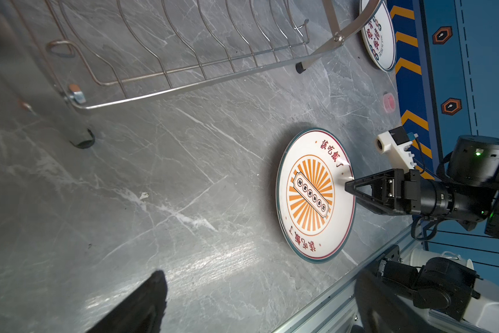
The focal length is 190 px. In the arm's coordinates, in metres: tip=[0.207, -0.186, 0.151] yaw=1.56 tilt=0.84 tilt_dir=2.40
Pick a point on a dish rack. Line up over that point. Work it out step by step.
Dish rack: pixel (266, 44)
Where the gripper would land: (180, 236)
Offset right in the image: about 0.112 m
Offset up in the image: about 0.253 m
Image right, in the arm's axes = (cos(yaw), sin(yaw)) = (cos(1.56), sin(1.56)) = (0.011, 1.000)
Image up, in the arm's axes = (-sin(yaw), cos(yaw)) = (-1.000, 0.011)
Move = offset right * image right + offset up * image up = 0.112 * (0.011, 1.000) + 0.253 * (-1.000, 0.011) = (-0.252, 0.115) m
Goal = tip + move = (0.207, -0.186) + (-0.252, 0.115) = (-0.045, -0.071) m
Length of the move = sqrt((-0.252)^2 + 0.115^2) = 0.277 m
Lined up before the move (within 0.02 m)? 0.277 >= 0.02, so no
